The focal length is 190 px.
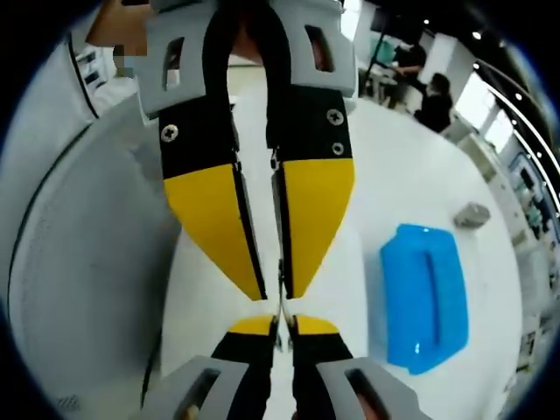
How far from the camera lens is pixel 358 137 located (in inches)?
14.01

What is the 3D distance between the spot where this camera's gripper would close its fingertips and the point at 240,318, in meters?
0.067

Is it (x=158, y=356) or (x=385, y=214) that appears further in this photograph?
(x=385, y=214)

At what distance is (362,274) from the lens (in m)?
0.201

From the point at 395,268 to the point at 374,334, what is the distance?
8.2cm

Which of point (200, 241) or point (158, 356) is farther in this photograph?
point (158, 356)

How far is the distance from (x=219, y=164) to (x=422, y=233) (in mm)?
240

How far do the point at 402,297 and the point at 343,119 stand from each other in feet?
0.636

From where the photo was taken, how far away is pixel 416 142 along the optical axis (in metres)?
0.428

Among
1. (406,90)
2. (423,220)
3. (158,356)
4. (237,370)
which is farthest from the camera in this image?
(406,90)

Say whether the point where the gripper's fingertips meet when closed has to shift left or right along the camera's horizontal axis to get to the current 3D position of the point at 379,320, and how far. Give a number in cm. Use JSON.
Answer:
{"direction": "right", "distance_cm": 10.8}

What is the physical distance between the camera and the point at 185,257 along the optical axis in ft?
0.603

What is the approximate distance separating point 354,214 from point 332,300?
0.399 feet

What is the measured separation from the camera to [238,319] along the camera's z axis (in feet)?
0.529

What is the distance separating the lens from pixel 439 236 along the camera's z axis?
0.189m

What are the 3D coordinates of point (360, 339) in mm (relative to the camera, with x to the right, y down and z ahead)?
(84, 128, 161)

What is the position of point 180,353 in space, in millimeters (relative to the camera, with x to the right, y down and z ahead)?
(-103, 133, 131)

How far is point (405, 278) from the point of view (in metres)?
0.171

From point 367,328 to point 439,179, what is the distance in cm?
42.8

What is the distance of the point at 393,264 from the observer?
18.9 centimetres

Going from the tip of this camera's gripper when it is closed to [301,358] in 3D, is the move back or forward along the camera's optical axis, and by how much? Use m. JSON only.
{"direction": "back", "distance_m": 0.069}

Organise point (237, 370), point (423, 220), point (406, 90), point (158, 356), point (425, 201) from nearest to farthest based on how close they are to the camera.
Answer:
point (237, 370), point (158, 356), point (423, 220), point (425, 201), point (406, 90)

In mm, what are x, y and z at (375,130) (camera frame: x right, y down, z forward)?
(241, -238, 397)

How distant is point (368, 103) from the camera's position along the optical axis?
51.7 cm

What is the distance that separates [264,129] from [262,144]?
1.98 inches

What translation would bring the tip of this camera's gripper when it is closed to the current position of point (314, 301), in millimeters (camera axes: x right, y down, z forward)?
(29, 21, 55)

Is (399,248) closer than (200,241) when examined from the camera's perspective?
No
